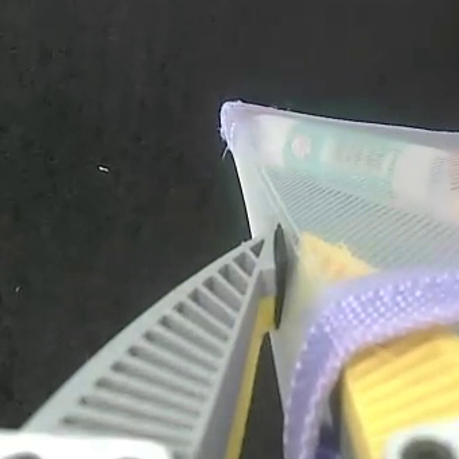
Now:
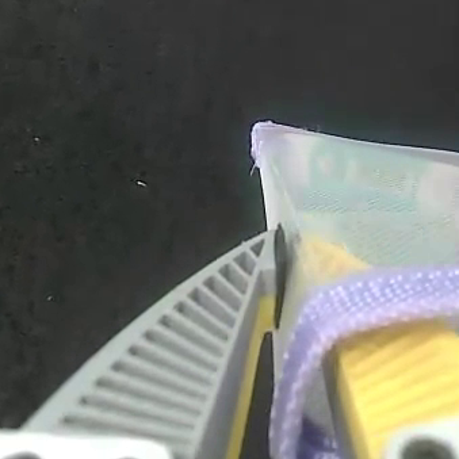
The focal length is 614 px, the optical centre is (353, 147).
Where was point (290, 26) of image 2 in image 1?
[245, 1]
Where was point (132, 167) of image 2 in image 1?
[91, 153]
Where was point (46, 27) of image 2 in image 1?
out of view
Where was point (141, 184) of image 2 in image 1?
[103, 170]
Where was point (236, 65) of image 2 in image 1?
[191, 44]
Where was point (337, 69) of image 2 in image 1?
[296, 42]
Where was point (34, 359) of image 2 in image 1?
[6, 351]
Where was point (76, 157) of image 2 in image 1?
[34, 147]
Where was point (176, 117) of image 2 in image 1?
[134, 100]
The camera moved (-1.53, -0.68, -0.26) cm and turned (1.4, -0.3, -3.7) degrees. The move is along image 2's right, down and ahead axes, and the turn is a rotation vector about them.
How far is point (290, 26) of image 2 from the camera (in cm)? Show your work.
Same point in image 1: (245, 1)
Lens distortion: small
With the camera's turn undone = (245, 1) rotated by (-1.4, 0.3, 3.7) degrees = (258, 10)
Parallax in x = 258 − 290 = -32 px
Pixels from centre = 258 − 353 = -95 px
Depth = (focal length × move right − pixels from centre × move ahead) ÷ parallax = (614 × (-1.53) − (-95) × (-0.26)) ÷ (-32) = (-939.42 − 24.7) ÷ (-32) = -964.12 ÷ (-32) = 30.1 cm
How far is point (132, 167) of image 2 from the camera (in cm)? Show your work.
Same point in image 1: (91, 153)
Lens distortion: small
With the camera's turn undone = (91, 153) rotated by (-1.4, 0.3, 3.7) degrees = (94, 151)
Parallax in x = 94 − 132 = -38 px
Pixels from centre = 94 − 353 = -259 px
Depth = (focal length × move right − pixels from centre × move ahead) ÷ parallax = (614 × (-1.53) − (-259) × (-0.26)) ÷ (-38) = (-939.42 − 67.34) ÷ (-38) = -1006.76 ÷ (-38) = 26.5 cm
